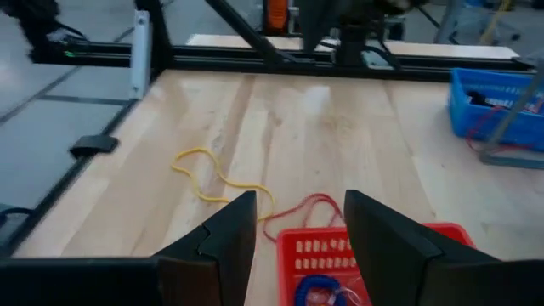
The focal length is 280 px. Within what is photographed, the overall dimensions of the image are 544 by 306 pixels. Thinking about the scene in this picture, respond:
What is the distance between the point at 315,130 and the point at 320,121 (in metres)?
0.024

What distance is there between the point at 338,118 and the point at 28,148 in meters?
1.937

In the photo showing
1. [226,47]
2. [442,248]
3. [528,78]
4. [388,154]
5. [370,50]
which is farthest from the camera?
[226,47]

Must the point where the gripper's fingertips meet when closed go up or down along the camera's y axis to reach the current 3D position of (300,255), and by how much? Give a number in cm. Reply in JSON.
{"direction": "down", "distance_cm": 6.7}

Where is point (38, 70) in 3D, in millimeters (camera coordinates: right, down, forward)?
(-1992, -713, 2315)

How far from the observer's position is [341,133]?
0.400 m

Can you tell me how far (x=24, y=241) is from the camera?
27.4 centimetres

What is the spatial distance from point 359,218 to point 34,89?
109.08 inches

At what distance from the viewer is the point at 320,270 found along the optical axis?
0.805 ft

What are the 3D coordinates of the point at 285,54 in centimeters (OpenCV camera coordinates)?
(2.3, -18.9, 52.4)

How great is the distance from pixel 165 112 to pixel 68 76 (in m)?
2.413

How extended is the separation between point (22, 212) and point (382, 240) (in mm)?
368

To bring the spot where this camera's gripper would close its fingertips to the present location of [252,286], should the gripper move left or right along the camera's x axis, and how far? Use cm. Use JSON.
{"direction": "left", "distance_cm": 2.9}

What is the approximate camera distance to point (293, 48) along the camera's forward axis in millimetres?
587

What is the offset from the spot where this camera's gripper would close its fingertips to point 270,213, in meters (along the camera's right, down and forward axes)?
(-0.013, 0.046, 0.191)

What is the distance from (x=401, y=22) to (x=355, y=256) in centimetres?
221.1

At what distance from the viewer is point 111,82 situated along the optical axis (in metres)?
2.185

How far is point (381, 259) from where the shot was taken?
77 mm

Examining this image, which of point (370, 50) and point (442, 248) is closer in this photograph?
point (442, 248)

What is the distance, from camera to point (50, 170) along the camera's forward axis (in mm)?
1472

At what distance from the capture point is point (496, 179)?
1.102ft

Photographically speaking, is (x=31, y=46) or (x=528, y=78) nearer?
(x=528, y=78)

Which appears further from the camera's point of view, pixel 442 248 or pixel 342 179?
pixel 342 179

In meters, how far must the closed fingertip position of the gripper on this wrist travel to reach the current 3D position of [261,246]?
0.180

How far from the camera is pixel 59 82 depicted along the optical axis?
2160mm

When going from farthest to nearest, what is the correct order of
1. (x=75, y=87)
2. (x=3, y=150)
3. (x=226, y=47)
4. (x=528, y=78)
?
1. (x=75, y=87)
2. (x=3, y=150)
3. (x=226, y=47)
4. (x=528, y=78)

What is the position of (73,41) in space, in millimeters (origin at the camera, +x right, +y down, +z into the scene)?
(-419, -237, 572)
